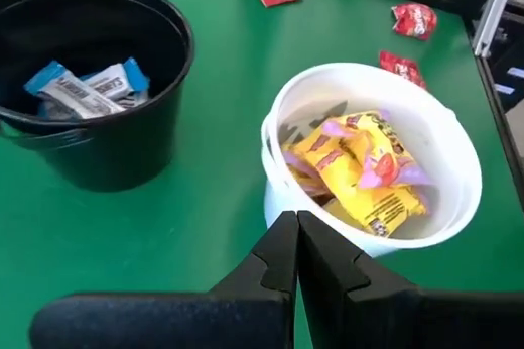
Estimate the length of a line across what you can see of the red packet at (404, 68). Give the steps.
Real span: about 6.5 cm
Edges: (379, 56), (421, 76)
Apparent span = sqrt((421 - 379)^2 + (76 - 56)^2) = 47 px
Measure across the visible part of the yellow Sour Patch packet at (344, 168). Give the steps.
Real span: about 9.0 cm
Edges: (310, 136), (402, 221)
Apparent span = sqrt((402 - 310)^2 + (221 - 136)^2) = 125 px
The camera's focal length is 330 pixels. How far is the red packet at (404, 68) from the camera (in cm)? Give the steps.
Distance = focal length * real span / apparent span = 330 * 6.5 / 47 = 45.6 cm
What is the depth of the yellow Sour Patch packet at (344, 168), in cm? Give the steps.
Distance = focal length * real span / apparent span = 330 * 9.0 / 125 = 23.8 cm
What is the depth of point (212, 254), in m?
0.272
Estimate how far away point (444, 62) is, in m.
0.485
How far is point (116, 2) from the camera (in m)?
0.260
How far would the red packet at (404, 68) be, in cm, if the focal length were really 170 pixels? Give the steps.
Distance = focal length * real span / apparent span = 170 * 6.5 / 47 = 23.5 cm
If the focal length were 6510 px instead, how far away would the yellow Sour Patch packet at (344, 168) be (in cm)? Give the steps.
Distance = focal length * real span / apparent span = 6510 * 9.0 / 125 = 468.7 cm
